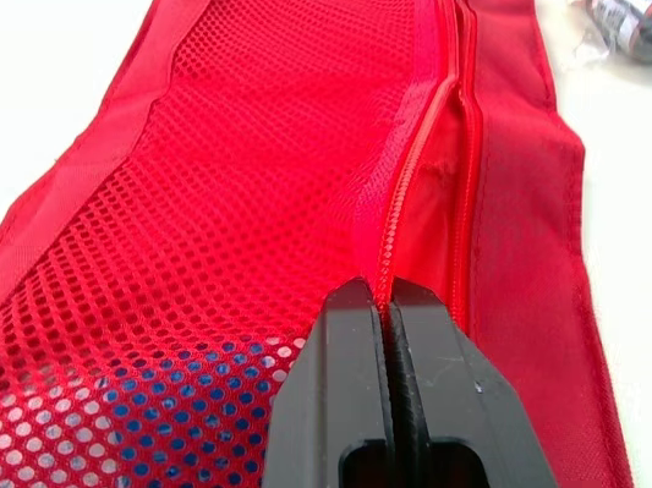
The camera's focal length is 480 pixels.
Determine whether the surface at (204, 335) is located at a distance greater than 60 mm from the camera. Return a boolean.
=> True
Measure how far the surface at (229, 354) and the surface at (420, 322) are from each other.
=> 47 mm
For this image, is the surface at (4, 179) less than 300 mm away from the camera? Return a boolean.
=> True
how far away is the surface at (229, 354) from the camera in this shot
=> 103 mm
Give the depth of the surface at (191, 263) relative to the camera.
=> 125 mm
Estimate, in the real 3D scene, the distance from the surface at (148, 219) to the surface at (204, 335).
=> 44 mm
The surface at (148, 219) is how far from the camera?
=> 135 mm
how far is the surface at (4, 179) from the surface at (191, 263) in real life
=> 102 mm
